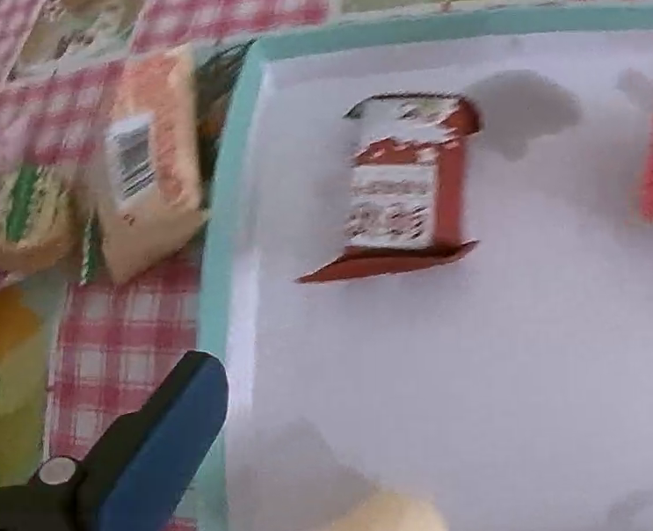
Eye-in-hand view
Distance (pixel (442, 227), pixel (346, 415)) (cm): 7.3
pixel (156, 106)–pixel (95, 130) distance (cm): 8.3
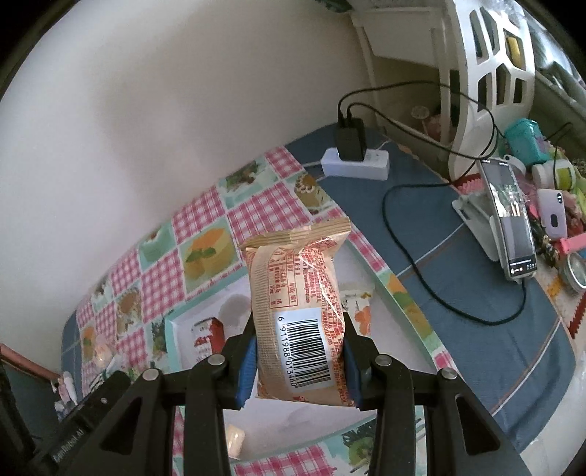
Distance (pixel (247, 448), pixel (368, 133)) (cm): 58.1
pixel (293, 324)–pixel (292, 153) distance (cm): 42.9
